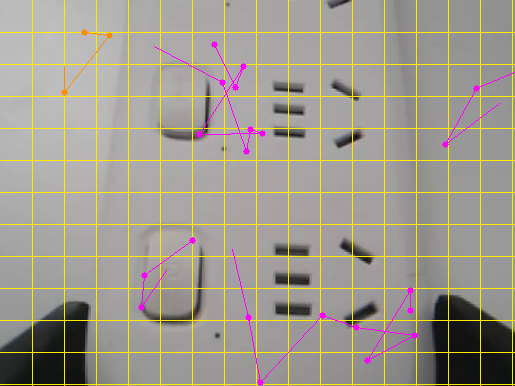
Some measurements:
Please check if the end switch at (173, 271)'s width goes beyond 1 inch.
no
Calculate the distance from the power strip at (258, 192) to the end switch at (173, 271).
1 inch
